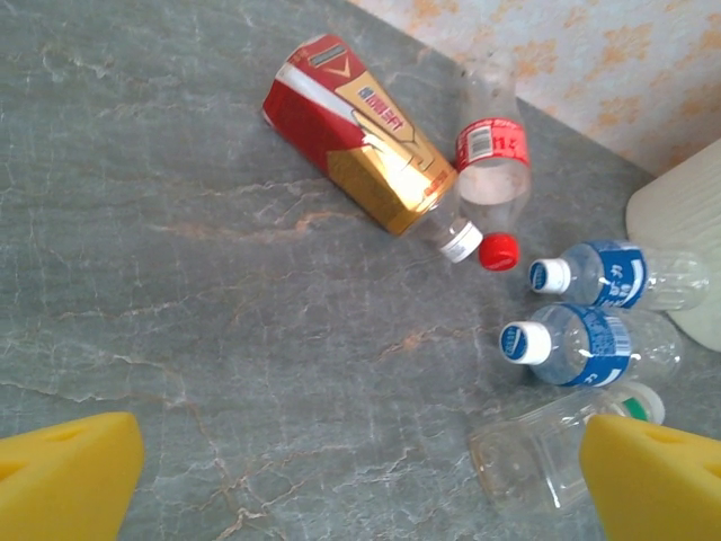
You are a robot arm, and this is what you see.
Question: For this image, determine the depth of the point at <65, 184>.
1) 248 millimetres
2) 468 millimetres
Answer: 1)

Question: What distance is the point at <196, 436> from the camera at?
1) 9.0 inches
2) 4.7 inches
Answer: 1)

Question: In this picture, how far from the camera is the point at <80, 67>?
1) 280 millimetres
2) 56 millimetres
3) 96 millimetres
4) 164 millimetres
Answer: 1)

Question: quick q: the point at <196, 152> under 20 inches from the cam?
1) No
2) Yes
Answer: 2)

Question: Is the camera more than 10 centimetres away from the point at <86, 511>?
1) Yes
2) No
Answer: 2)

